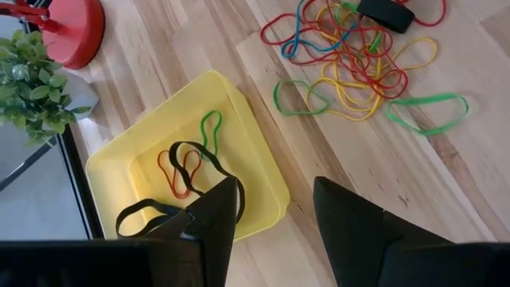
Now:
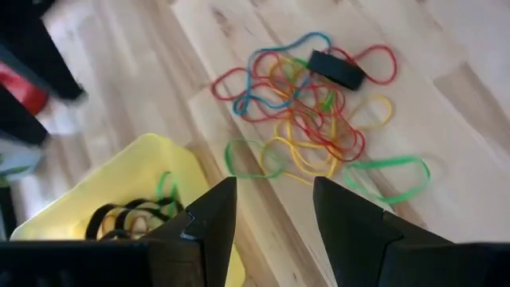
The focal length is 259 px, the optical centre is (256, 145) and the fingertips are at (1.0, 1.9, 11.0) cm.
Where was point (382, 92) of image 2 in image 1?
[429, 34]
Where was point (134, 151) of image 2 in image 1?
[192, 89]
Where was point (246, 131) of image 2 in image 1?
[294, 73]
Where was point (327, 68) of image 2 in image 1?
[376, 11]
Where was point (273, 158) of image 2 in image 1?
[319, 96]
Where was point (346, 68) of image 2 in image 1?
[395, 11]
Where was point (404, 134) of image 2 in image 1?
[447, 73]
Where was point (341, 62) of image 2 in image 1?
[390, 5]
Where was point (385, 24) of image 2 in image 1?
out of view
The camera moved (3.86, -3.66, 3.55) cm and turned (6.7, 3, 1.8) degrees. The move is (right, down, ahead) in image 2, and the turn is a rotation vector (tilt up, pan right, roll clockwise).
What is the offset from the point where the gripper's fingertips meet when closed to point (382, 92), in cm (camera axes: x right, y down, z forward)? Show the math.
Match in image 1: (429, 34)
Lens distortion: small
Corrected for the turn = (429, 34) rotated by (-6.7, -3, -1.8) degrees = (401, 66)
Disparity in y = 66 - 92 = -26 px
Pixels from centre = 66 - 145 = -79 px
Depth = (focal length * move down - pixels from centre * move ahead) / disparity = (259 * (-3.66) - (-79) * 3.55) / (-26) = (-947.94 - (-280.45)) / (-26) = -667.49 / (-26) = 25.7 cm
Right of the camera = (x - centre x) * depth / focal length = (382 - 256) * 25.7 / 259 = 12.5 cm
Down from the camera = (y - centre y) * depth / focal length = (92 - 145) * 25.7 / 259 = -5.3 cm
Offset = (right, down, depth) - fingertips = (12.5, -5.3, 25.7) - (1.0, 1.9, 11.0) = (11.5, -7.2, 14.7) cm
Between the fingers? no
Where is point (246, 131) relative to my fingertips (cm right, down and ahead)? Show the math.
Match in image 1: (294, 73)
Lens distortion: small
Corrected for the turn = (294, 73) rotated by (-6.7, -3, -1.8) degrees = (278, 104)
Disparity in x = 278 - 246 = 32 px
Pixels from centre = 278 - 256 = 22 px
Depth = (focal length * move right - pixels from centre * move ahead) / disparity = (259 * 3.86 - 22 * 3.55) / 32 = (999.74 - 78.1) / 32 = 921.64 / 32 = 28.8 cm
Right of the camera = (x - centre x) * depth / focal length = (246 - 256) * 28.8 / 259 = -1.1 cm
Down from the camera = (y - centre y) * depth / focal length = (131 - 145) * 28.8 / 259 = -1.6 cm
Offset = (right, down, depth) - fingertips = (-1.1, -1.6, 28.8) - (1.0, 1.9, 11.0) = (-2.1, -3.5, 17.8) cm
Between the fingers? no
